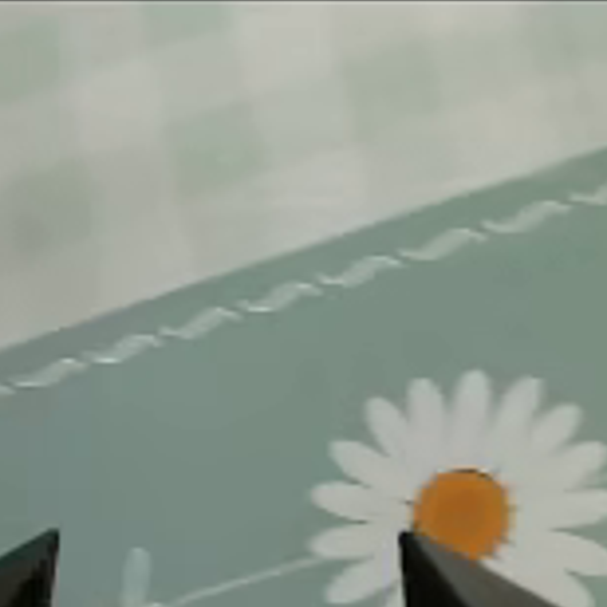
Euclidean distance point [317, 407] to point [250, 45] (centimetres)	18
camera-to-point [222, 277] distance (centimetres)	42
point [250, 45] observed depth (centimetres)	45
